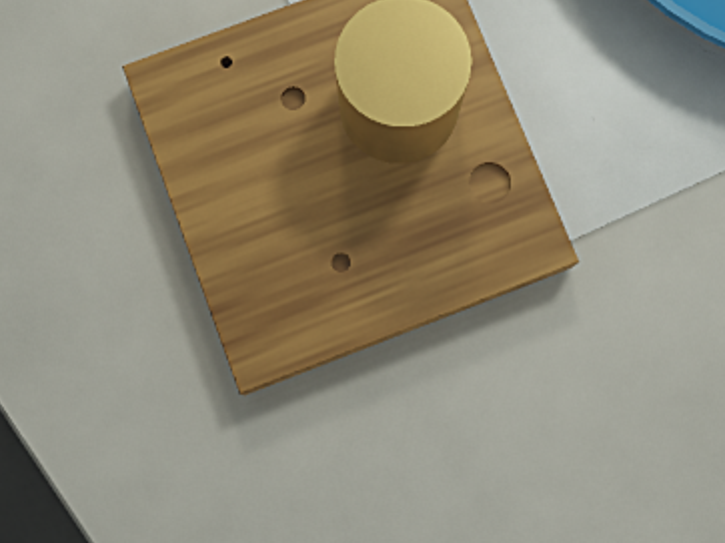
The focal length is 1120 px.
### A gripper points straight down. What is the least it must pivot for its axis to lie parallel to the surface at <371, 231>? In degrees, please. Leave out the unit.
90

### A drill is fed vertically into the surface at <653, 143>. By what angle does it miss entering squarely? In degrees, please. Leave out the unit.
0

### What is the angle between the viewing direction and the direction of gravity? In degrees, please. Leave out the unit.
8

